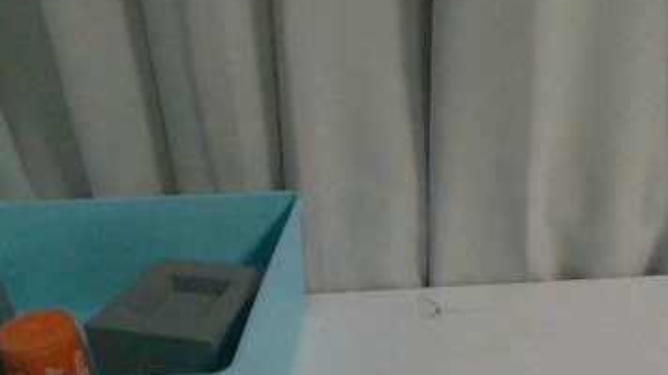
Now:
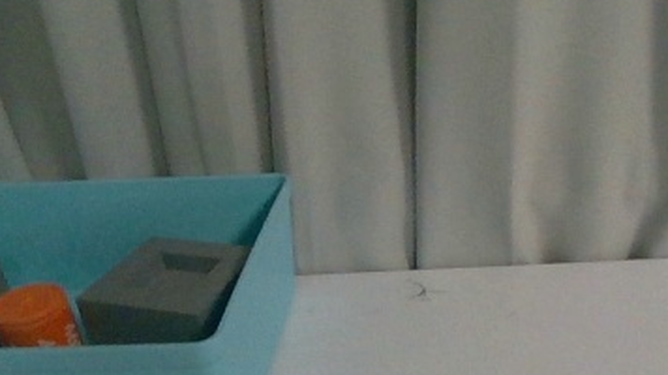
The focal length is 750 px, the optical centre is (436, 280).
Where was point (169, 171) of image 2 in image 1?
[177, 186]
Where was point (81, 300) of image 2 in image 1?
[89, 326]
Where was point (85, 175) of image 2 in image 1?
[90, 191]
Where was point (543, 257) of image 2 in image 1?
[558, 274]
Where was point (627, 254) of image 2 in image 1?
[644, 269]
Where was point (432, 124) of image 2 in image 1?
[447, 139]
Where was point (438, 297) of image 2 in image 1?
[453, 316]
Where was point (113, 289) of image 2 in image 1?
[122, 314]
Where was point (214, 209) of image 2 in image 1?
[223, 227]
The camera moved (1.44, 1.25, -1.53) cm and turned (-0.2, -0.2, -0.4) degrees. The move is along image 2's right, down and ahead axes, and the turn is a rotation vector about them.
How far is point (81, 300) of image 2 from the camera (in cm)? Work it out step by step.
In image 1: (89, 326)
Lens distortion: small
Without the rotation = (89, 326) rotated by (0.2, 0.2, 0.4) degrees = (92, 321)
Shift in y = 321 - 300 = 21 px
Pixels from centre = 321 - 280 = 41 px
Depth = (focal length · move down - pixels from centre · move ahead) / shift = (750 · 1.25 - 41 · (-1.53)) / 21 = (937.5 - (-62.73)) / 21 = 1000.23 / 21 = 47.6 cm
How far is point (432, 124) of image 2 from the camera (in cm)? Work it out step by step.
In image 1: (447, 139)
Lens distortion: small
Without the rotation = (447, 139) rotated by (0.2, 0.2, 0.4) degrees = (451, 136)
Shift in x = 451 - 432 = 19 px
Pixels from centre = 451 - 436 = 15 px
Depth = (focal length · move right - pixels from centre · move ahead) / shift = (750 · 1.44 - 15 · (-1.53)) / 19 = (1080 - (-22.95)) / 19 = 1102.95 / 19 = 58.1 cm
